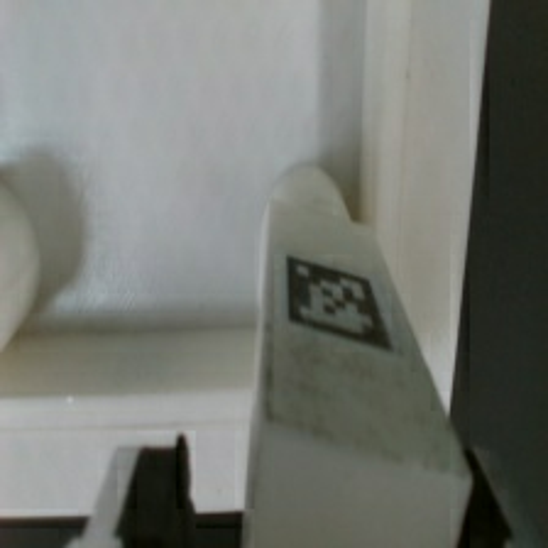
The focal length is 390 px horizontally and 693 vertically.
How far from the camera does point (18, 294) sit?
0.13m

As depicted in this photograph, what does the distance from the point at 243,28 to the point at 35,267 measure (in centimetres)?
9.0

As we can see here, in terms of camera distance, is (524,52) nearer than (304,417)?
No

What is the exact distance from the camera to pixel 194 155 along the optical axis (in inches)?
5.32

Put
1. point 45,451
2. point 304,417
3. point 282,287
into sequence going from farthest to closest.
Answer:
1. point 45,451
2. point 282,287
3. point 304,417

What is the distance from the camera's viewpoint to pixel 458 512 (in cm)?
5.7

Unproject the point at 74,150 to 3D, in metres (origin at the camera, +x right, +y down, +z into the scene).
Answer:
(-0.070, -0.023, 0.134)

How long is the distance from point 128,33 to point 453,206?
0.349 ft

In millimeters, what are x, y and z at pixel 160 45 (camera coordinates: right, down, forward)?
(-39, -42, 127)

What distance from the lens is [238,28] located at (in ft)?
0.41

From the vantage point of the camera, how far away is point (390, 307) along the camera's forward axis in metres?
0.09

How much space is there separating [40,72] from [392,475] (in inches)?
5.18

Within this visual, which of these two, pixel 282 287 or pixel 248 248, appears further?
pixel 248 248

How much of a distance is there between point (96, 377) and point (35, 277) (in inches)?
1.36

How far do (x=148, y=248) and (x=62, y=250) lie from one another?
31mm

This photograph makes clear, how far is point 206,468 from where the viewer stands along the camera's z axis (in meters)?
0.13

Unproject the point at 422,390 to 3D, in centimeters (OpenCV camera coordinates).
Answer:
(2.5, 1.2, 6.7)

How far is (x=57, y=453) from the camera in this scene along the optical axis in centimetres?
13.0

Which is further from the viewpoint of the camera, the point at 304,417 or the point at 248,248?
the point at 248,248

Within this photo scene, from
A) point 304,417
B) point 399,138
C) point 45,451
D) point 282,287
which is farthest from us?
point 45,451

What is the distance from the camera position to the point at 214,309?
0.482 ft

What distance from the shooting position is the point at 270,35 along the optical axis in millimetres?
127

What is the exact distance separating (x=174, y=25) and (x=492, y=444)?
0.514ft
